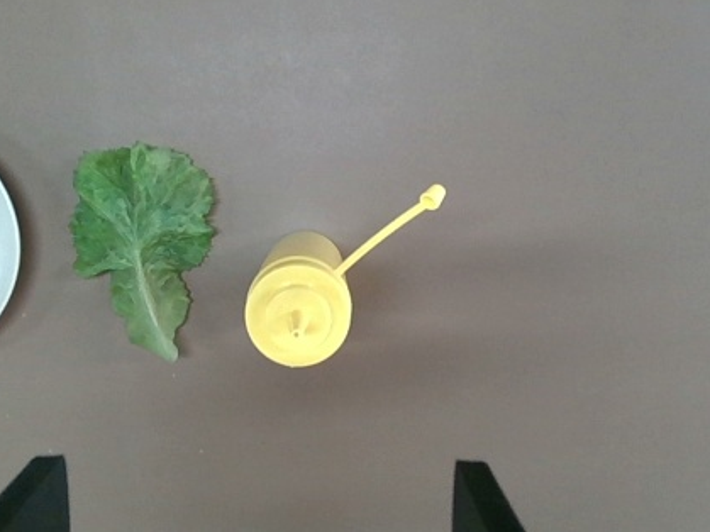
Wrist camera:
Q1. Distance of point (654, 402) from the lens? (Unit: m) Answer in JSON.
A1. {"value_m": 0.574}

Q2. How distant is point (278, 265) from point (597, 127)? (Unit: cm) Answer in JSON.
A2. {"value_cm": 30.0}

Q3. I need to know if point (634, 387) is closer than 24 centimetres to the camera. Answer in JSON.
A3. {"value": false}

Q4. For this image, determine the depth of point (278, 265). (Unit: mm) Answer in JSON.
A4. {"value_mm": 388}

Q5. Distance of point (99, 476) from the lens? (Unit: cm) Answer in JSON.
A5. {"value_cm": 56.2}

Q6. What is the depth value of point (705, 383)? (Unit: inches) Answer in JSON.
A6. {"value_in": 22.6}

